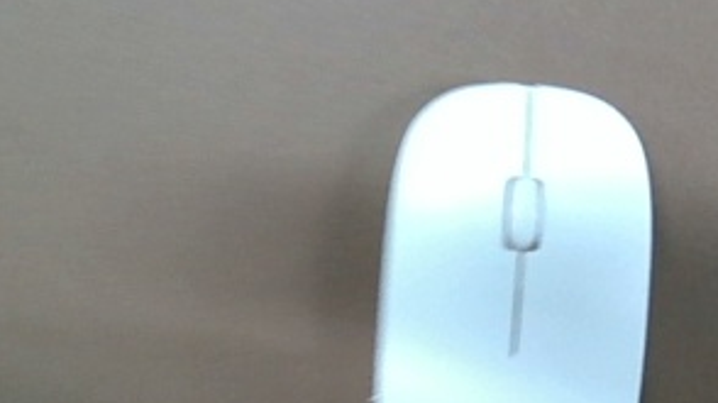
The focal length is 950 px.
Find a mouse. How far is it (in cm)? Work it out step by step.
Location: (516, 211)
Edge pixels: (380, 313), (645, 332)
Size in pixels = sqrt((645 - 380)^2 + (332 - 313)^2) = 266 px
True size: about 5.9 cm
Distance = focal length * true size / size in pixels = 950 * 5.9 / 266 = 21.1 cm
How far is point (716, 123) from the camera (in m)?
0.224
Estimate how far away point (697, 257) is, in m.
0.229
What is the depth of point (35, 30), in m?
0.220
